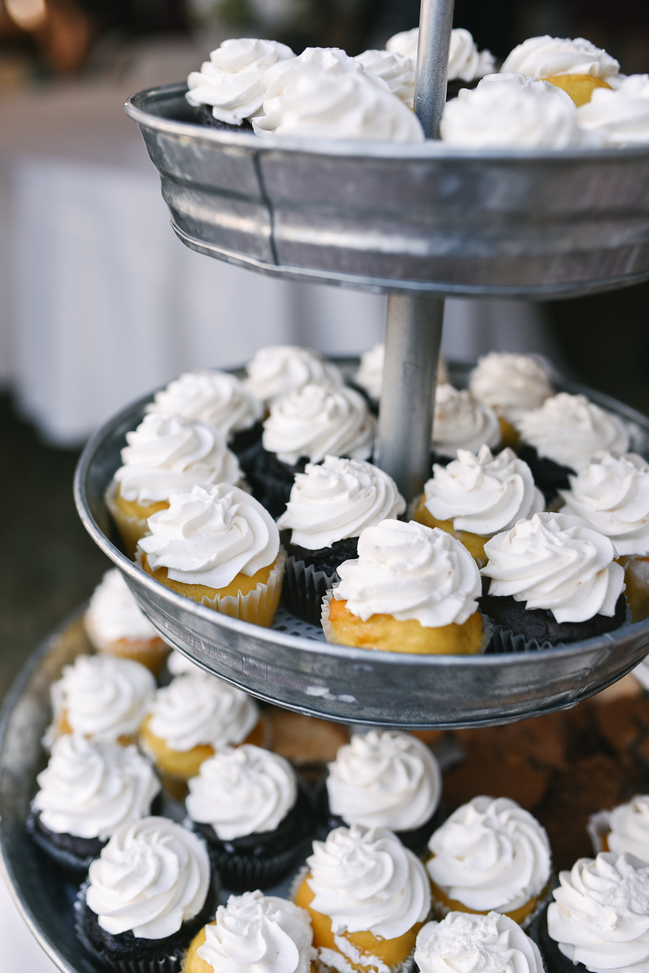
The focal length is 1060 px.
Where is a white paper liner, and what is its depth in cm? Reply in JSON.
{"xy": [334, 639], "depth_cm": 43.9}
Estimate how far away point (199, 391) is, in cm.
58.0
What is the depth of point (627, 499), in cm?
49.0
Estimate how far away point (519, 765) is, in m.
0.578
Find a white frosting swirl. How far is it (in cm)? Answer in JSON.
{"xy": [332, 100], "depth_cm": 35.3}
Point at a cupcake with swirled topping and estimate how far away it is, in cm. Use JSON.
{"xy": [329, 526], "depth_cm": 47.2}
